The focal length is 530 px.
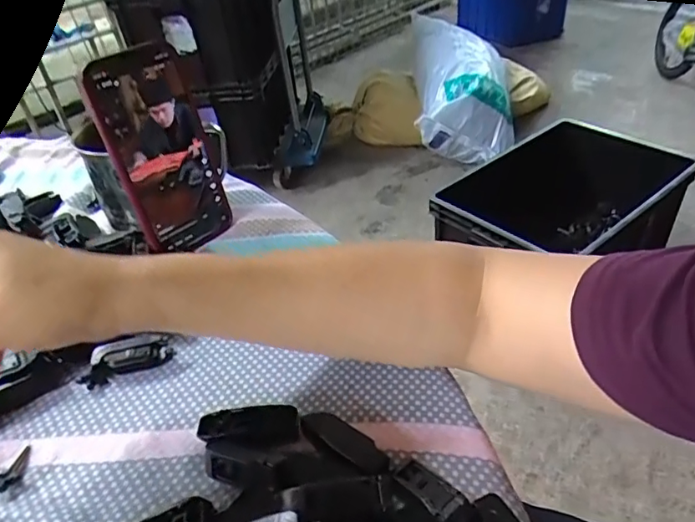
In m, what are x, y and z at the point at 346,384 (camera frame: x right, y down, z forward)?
(-0.001, 0.077, 0.332)

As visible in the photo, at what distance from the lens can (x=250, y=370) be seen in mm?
348

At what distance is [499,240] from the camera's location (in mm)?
1277

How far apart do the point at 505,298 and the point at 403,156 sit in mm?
2002

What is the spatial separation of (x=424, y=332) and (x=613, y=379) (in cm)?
10.0

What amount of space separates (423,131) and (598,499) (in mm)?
1356

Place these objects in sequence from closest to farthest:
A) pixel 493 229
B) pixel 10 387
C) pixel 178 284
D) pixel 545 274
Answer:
1. pixel 178 284
2. pixel 545 274
3. pixel 10 387
4. pixel 493 229

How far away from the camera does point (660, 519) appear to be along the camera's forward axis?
1.005 m

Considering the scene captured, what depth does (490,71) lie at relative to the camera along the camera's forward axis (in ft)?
7.048

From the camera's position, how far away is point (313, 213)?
2028 mm

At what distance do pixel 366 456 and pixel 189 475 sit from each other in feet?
0.324

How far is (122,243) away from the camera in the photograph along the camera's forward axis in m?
0.447

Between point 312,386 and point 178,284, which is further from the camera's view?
point 312,386

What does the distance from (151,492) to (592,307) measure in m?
0.245

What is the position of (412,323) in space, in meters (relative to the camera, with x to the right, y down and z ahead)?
(0.037, 0.036, 0.306)

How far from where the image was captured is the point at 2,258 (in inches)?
9.65

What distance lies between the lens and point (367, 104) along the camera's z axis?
2.435 metres

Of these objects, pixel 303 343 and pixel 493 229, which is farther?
pixel 493 229

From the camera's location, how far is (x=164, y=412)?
326mm

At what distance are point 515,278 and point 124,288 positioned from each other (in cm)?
21.0

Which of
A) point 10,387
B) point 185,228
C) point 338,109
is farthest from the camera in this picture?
point 338,109

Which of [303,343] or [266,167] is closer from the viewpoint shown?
[303,343]

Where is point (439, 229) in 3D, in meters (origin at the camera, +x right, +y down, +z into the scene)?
(0.244, -0.083, 1.406)
